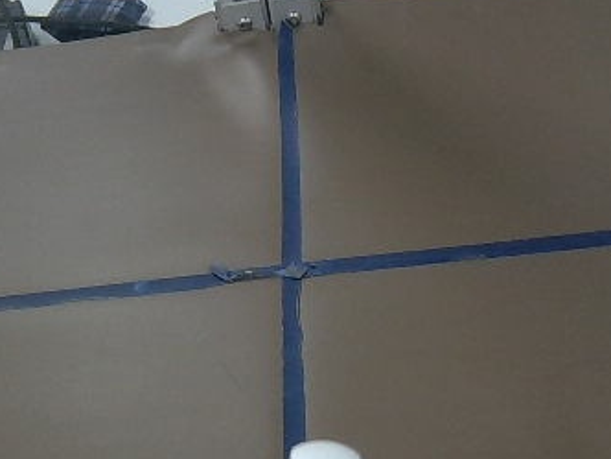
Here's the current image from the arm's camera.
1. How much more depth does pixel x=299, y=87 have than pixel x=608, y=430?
approx. 18.8cm
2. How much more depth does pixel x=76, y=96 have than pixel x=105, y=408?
approx. 17.5cm
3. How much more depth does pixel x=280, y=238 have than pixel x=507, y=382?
approx. 7.7cm
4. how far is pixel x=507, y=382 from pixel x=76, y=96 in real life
approx. 33.8cm
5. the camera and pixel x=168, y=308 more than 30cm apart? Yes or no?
yes
